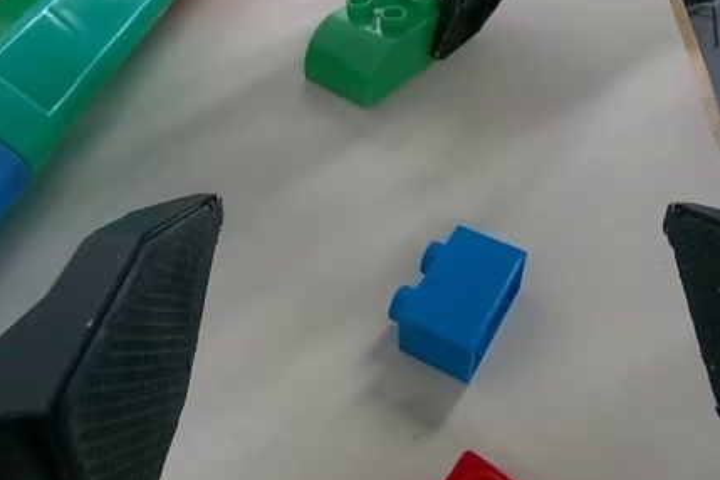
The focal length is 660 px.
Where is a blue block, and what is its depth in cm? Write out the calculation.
Location: (450, 319)
Endpoints: (423, 361), (486, 235)
Size in pixels = sqrt((486 - 423)^2 + (361 - 235)^2) = 141 px
True size: about 3.7 cm
Distance = focal length * true size / size in pixels = 660 * 3.7 / 141 = 17.3 cm
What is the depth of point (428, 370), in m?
0.169
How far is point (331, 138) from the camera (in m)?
0.230
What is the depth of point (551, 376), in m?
0.167
